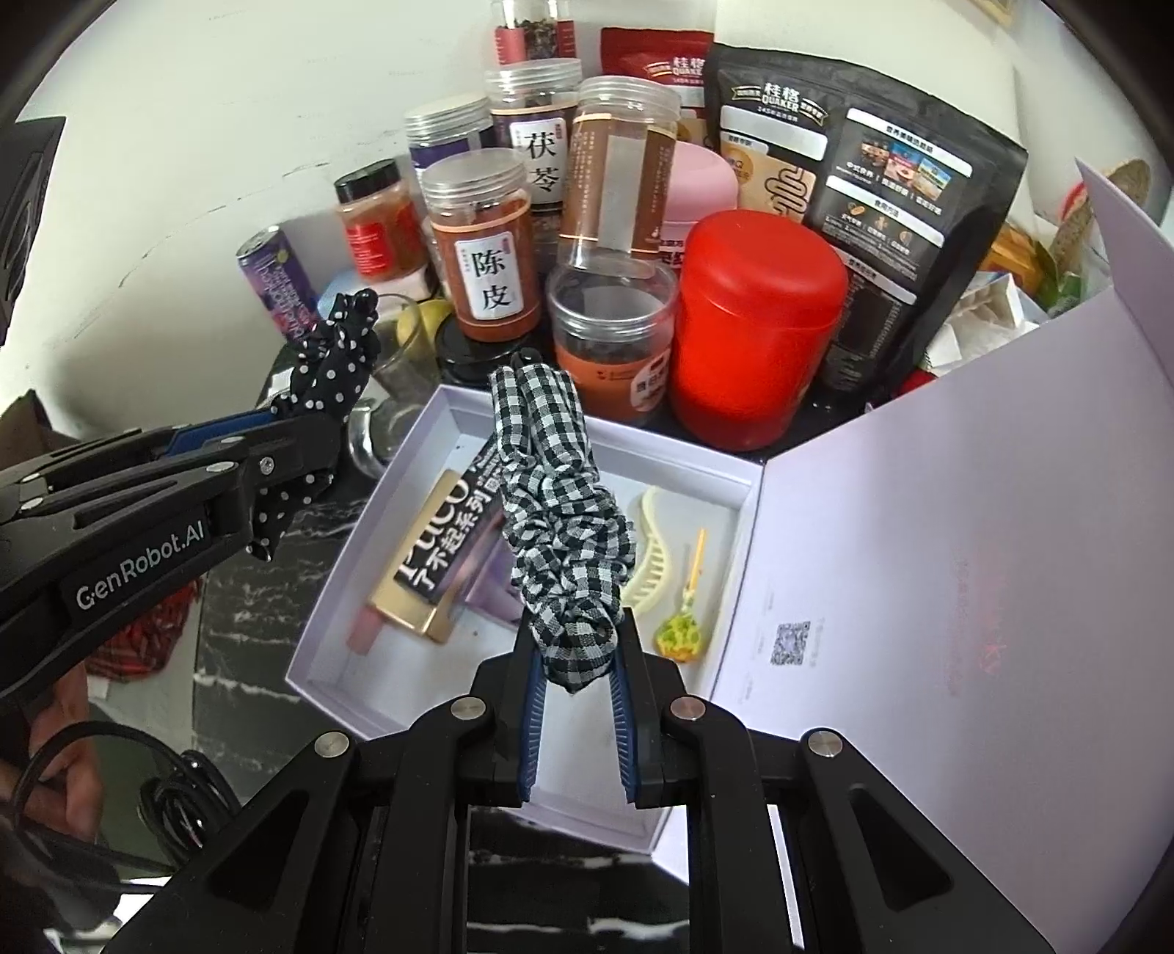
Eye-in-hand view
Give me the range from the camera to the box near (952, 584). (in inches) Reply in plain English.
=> From the lens, the box near (952, 584) is about 4.3 inches away.
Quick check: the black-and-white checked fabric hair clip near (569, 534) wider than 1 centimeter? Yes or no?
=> Yes.
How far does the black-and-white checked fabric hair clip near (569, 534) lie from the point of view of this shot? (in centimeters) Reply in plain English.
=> The black-and-white checked fabric hair clip near (569, 534) sits 11.2 centimeters from the camera.
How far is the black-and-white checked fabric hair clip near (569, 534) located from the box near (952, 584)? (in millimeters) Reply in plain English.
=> The segment joining the black-and-white checked fabric hair clip near (569, 534) and the box near (952, 584) has a length of 126 millimeters.
